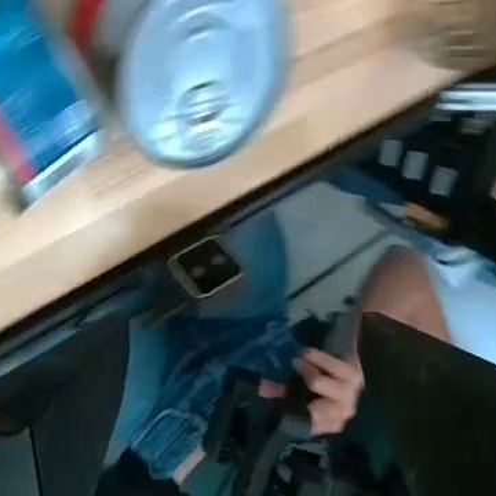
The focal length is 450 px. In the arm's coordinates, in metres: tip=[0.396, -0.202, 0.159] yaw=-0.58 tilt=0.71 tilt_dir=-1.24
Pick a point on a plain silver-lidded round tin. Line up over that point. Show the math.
Plain silver-lidded round tin: at (203, 54)
Where the gripper would land: (78, 163)
Error right in the image ≈ 0.070 m
Error up in the image ≈ 0.019 m
Image right, in the arm's axes = (cos(yaw), sin(yaw)) = (cos(-0.58), sin(-0.58)) = (0.836, -0.548)
Image up, in the arm's axes = (-sin(yaw), cos(yaw)) = (0.548, 0.836)
Move = error right * image right + error up * image up = 0.070 * (0.836, -0.548) + 0.019 * (0.548, 0.836) = (0.069, -0.022) m
New position = tip + move = (0.396, -0.202) + (0.069, -0.022) = (0.465, -0.224) m
Length of the move = sqrt(0.069^2 + (-0.022)^2) = 0.072 m
Already lined up (within 0.02 m)? 0.072 >= 0.02, so no
